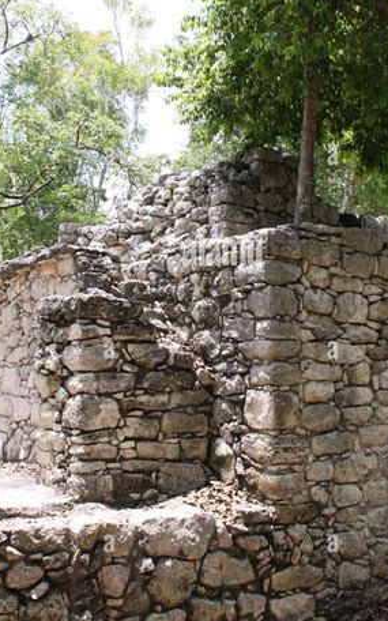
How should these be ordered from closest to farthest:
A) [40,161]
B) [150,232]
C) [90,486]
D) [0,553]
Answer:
[0,553] < [90,486] < [150,232] < [40,161]

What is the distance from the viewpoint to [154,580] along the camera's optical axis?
535 cm

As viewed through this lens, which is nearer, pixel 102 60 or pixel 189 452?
pixel 189 452

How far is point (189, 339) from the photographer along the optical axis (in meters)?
6.80

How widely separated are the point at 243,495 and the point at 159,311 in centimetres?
181

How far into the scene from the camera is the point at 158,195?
27.5ft

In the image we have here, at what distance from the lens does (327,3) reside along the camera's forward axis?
7034 millimetres

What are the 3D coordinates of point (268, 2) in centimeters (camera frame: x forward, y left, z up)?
(710, -70, 288)

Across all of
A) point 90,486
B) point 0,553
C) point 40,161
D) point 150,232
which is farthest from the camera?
point 40,161

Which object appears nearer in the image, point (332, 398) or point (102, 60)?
point (332, 398)

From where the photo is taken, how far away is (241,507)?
19.4 feet

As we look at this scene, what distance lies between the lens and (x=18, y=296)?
8441mm

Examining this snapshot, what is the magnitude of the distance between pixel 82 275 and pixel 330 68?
3.36 meters

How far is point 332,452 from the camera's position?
6.30m

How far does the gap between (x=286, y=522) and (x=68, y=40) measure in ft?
62.5

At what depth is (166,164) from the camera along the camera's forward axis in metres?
21.8

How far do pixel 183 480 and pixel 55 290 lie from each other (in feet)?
8.29

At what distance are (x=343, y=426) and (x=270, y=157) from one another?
2877 mm

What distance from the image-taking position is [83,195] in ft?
69.3

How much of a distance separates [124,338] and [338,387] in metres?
1.83

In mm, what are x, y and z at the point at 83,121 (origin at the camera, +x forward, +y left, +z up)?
(21298, 3048, 5221)

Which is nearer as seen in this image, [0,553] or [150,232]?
[0,553]

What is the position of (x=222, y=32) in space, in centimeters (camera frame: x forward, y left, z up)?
(804, -30, 294)
